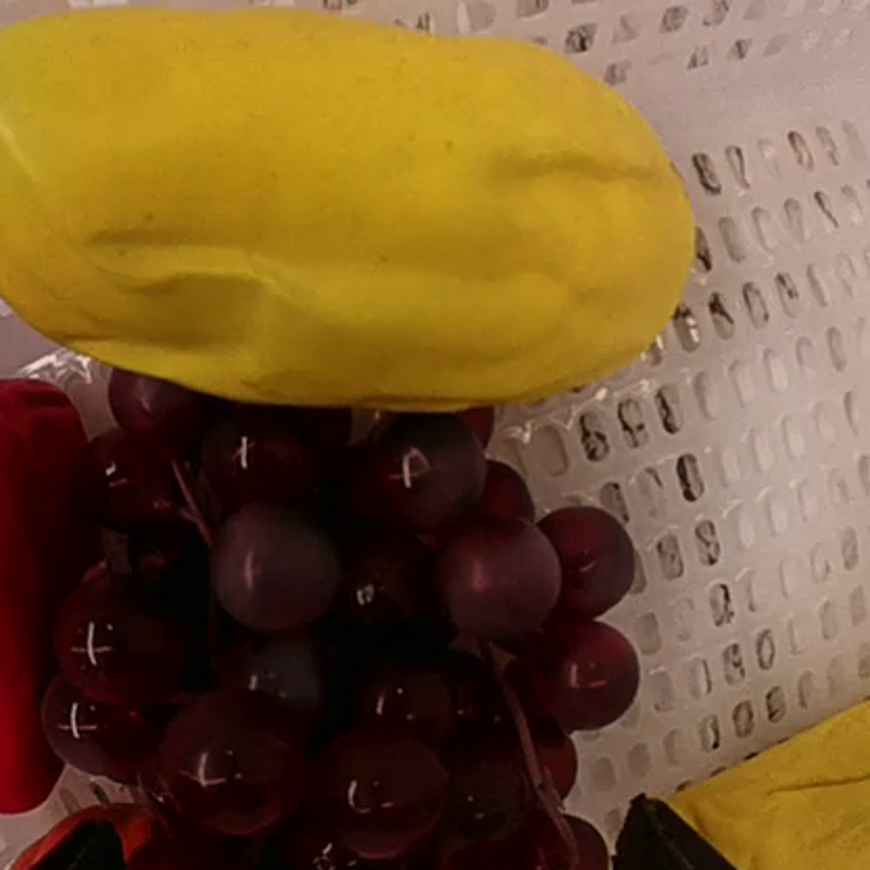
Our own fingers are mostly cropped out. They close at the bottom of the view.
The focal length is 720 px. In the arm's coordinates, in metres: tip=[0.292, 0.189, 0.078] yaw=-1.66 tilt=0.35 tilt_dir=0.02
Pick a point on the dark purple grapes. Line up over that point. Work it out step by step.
Dark purple grapes: at (332, 689)
Going straight down, the gripper lands at: (364, 859)
Offset right in the image ≈ -0.005 m
Offset up in the image ≈ 0.020 m
Image right, in the arm's axes = (cos(yaw), sin(yaw)) = (cos(-1.66), sin(-1.66)) = (-0.089, -0.996)
Image up, in the arm's axes = (-sin(yaw), cos(yaw)) = (0.996, -0.089)
Move = offset right * image right + offset up * image up = -0.005 * (-0.089, -0.996) + 0.020 * (0.996, -0.089) = (0.020, 0.003) m
Goal = tip + move = (0.292, 0.189) + (0.020, 0.003) = (0.312, 0.192) m
Distance to move = sqrt(0.020^2 + 0.003^2) = 0.02022 m
Lined up before moving (within 0.02 m)? 0.02022 >= 0.02, so no
